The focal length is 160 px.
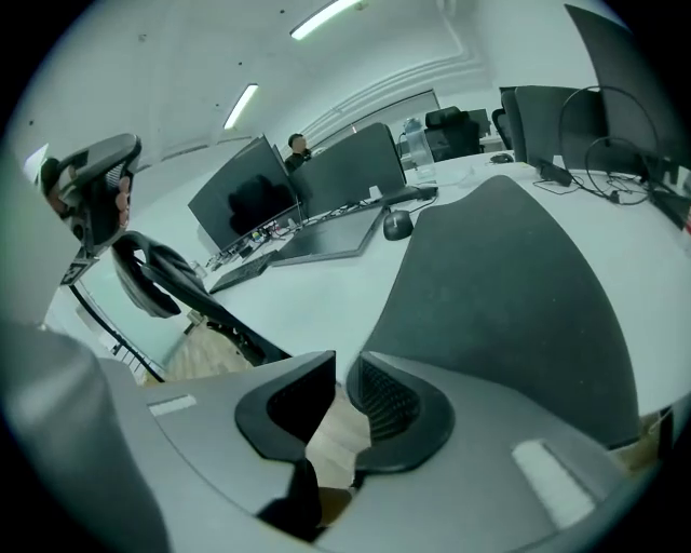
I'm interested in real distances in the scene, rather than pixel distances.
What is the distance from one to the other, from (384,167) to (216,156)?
4.938 m

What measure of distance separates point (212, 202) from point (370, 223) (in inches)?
34.74

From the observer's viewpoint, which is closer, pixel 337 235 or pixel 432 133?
pixel 337 235

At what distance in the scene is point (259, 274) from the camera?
50.7cm

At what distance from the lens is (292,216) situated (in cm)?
86.4

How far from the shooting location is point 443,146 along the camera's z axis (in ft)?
3.779

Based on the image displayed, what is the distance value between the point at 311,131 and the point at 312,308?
4066 mm

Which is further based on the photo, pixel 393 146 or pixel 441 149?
pixel 441 149

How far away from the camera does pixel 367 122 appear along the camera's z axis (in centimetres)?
264.7

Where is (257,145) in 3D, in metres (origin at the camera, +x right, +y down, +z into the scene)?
(-0.383, -0.542, 0.534)

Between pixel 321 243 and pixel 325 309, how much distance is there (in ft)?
0.688

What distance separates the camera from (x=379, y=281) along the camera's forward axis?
243 mm

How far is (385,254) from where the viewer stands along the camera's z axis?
0.941 ft

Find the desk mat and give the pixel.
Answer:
[507,292]

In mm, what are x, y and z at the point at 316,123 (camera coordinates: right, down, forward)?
(-621, -3014, 2575)

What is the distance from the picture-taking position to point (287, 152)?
10.910 ft

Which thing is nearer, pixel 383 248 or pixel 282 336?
pixel 282 336

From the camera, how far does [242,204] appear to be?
2.267 ft
